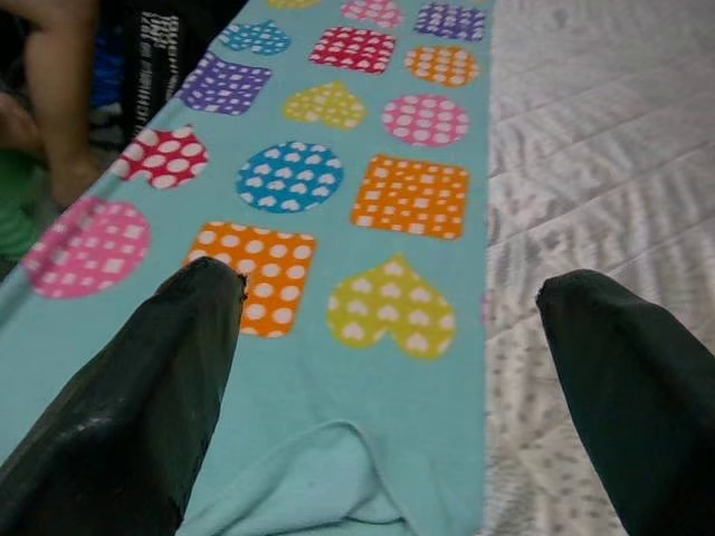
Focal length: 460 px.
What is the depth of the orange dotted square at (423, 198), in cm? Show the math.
Actual span ≈ 13.2 cm
Edges: (360, 189), (465, 204)
Apparent span = √((465 - 360)² + (204 - 189)²) = 106 px
Distance from the camera = focal length · actual span / apparent span = 460 · 13.2 / 106 = 57.3 cm
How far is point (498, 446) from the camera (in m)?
0.384
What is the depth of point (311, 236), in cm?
52.3
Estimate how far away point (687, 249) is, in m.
0.533
